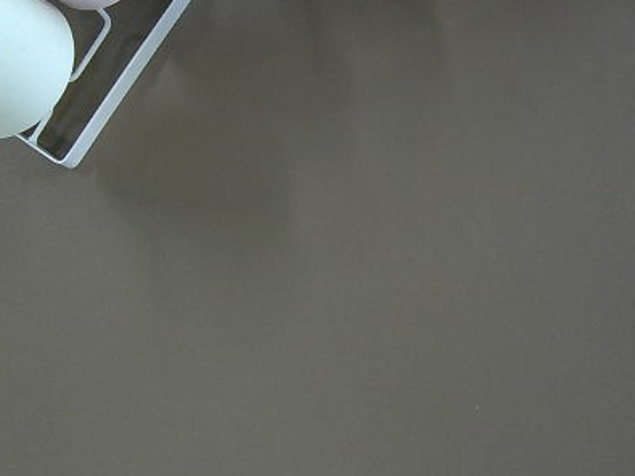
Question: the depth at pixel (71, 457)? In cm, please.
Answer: 41.7 cm.

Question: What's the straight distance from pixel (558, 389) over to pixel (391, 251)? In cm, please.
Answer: 11.0 cm.

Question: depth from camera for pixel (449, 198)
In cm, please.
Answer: 39.8 cm.

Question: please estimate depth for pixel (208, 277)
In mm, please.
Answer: 416 mm.

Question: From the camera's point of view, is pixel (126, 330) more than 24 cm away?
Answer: Yes.

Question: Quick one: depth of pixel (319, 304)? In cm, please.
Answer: 40.3 cm.

